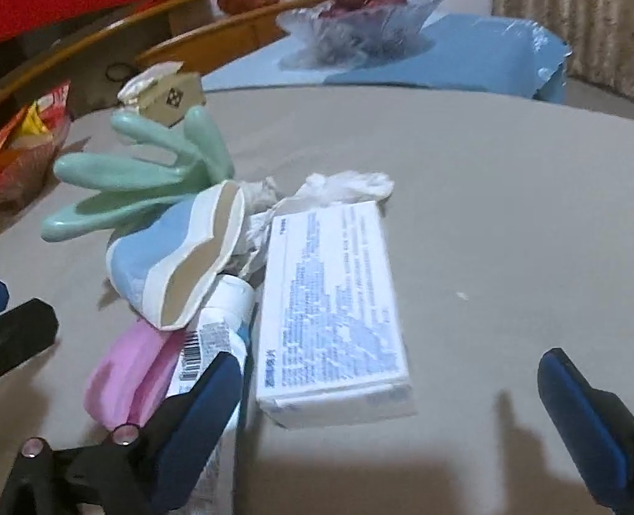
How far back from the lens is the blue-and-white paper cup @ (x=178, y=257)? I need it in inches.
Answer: 6.9 in.
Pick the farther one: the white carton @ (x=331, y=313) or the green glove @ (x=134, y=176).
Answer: The green glove.
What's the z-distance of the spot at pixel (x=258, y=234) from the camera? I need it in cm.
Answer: 21.0 cm.
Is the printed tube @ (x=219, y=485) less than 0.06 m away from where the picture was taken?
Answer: No.
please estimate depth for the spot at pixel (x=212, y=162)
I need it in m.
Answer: 0.209 m.
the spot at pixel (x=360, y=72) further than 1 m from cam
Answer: No.
